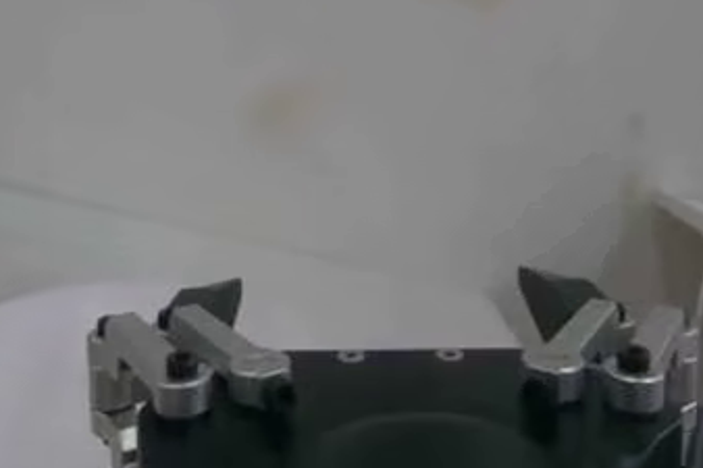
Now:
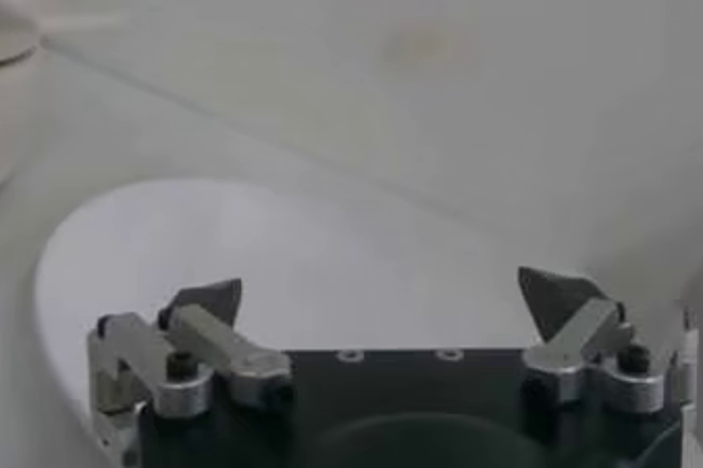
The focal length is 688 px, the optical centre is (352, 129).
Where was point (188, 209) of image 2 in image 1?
[46, 322]
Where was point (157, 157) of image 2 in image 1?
[27, 265]
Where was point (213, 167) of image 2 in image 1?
[90, 264]
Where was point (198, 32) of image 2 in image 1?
[68, 126]
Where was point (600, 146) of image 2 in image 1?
[482, 173]
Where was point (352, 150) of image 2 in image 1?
[242, 217]
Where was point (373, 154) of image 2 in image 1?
[264, 218]
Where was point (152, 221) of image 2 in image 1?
[4, 344]
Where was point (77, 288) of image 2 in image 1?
out of view
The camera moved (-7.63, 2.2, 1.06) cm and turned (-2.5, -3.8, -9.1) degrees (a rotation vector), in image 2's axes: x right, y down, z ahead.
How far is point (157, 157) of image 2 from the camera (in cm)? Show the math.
In image 1: (27, 265)
Lens distortion: small
Without the rotation = (27, 265) rotated by (2.5, 3.8, 9.1) degrees = (68, 183)
Disparity in x = 68 − 157 = -89 px
Pixels from centre = 68 − 352 = -284 px
Depth = (focal length × move right − pixels from centre × move ahead) / disparity = (688 × (-7.63) − (-284) × 1.06) / (-89) = (-5249.44 − (-301.04)) / (-89) = -4948.4 / (-89) = 55.6 cm
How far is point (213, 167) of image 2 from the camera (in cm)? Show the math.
In image 1: (90, 264)
Lens distortion: small
Without the rotation = (90, 264) rotated by (2.5, 3.8, 9.1) degrees = (127, 192)
Disparity in x = 127 − 213 = -86 px
Pixels from centre = 127 − 352 = -225 px
Depth = (focal length × move right − pixels from centre × move ahead) / disparity = (688 × (-7.63) − (-225) × 1.06) / (-86) = (-5249.44 − (-238.5)) / (-86) = -5010.94 / (-86) = 58.3 cm
